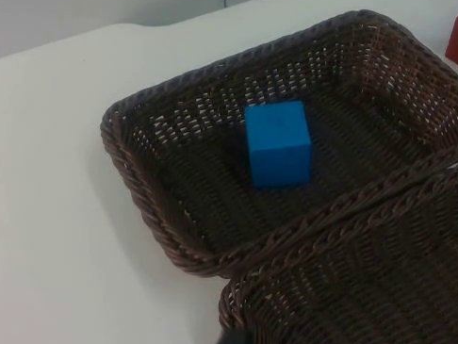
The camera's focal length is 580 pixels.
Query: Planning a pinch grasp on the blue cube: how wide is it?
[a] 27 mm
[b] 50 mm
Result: [b]
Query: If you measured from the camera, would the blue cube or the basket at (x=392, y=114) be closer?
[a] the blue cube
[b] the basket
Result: [a]
